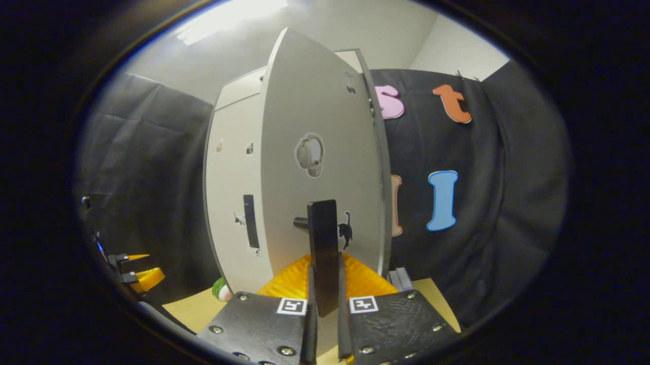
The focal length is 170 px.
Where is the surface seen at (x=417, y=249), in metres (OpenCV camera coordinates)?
(0.417, 0.326, 0.602)

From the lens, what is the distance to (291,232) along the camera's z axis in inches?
5.37

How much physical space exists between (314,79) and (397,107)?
55.6 centimetres

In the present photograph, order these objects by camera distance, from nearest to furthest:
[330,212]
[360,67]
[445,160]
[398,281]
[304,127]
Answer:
[330,212] → [304,127] → [360,67] → [398,281] → [445,160]

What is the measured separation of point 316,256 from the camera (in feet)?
0.37

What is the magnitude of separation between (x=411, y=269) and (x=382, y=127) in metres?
0.77

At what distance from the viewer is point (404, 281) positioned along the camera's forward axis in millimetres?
397

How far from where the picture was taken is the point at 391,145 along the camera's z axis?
23.27 inches

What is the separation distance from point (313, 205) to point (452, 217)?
693 mm

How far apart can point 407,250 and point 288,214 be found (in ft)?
2.28

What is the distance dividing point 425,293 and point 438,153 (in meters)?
0.74

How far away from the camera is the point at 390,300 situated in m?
0.06

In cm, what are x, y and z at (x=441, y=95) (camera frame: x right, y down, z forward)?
(51.0, -46.0, 47.0)

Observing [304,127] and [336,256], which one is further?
[304,127]

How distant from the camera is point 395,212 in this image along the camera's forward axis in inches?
24.25

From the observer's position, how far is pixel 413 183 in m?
0.57

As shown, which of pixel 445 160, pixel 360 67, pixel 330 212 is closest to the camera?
pixel 330 212

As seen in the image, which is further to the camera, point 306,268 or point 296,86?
point 296,86

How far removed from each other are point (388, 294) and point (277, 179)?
0.12 metres

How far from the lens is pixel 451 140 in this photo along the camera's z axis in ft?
1.59

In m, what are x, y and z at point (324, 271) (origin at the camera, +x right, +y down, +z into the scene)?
(-0.002, 0.078, 0.115)

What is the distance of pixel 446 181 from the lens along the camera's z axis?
20.33 inches
